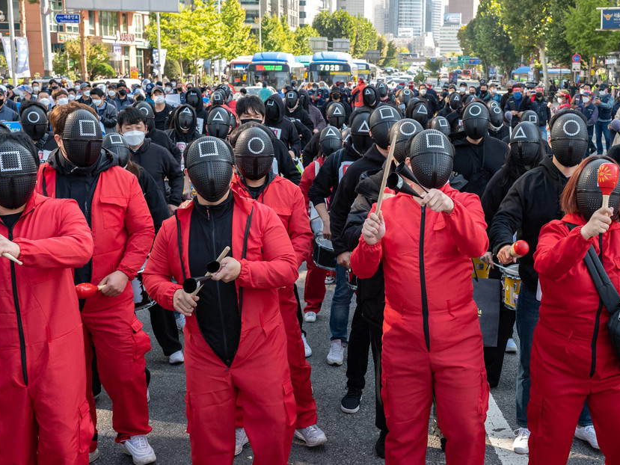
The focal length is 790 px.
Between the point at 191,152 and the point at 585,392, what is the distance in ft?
7.41

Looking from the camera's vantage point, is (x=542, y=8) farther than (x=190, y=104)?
Yes

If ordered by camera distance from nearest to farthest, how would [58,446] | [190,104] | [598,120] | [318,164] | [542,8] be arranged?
[58,446], [318,164], [190,104], [598,120], [542,8]

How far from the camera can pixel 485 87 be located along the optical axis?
937 inches

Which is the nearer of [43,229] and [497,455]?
[43,229]

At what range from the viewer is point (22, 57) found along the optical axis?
102 feet

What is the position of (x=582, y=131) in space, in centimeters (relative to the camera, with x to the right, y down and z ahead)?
(161, -59, 462)

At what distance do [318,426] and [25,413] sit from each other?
215cm

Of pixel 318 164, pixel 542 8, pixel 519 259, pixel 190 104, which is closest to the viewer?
pixel 519 259

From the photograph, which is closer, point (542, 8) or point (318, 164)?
point (318, 164)

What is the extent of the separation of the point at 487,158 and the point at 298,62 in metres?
46.6

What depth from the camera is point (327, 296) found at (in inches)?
338

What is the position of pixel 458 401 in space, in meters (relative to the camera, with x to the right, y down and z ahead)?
(0.72, 0.81, 3.81)

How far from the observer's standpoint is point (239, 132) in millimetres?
5595

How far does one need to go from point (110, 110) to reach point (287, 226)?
1022 cm

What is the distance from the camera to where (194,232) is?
3.95 m

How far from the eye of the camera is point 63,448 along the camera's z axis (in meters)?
3.70

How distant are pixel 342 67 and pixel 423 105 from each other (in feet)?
113

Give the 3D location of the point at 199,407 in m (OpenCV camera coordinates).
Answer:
(-0.53, 0.84, 3.83)

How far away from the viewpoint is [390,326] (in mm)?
3964

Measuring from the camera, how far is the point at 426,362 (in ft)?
12.6

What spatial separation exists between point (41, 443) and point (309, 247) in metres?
1.98

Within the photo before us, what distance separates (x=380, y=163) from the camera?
17.7 ft
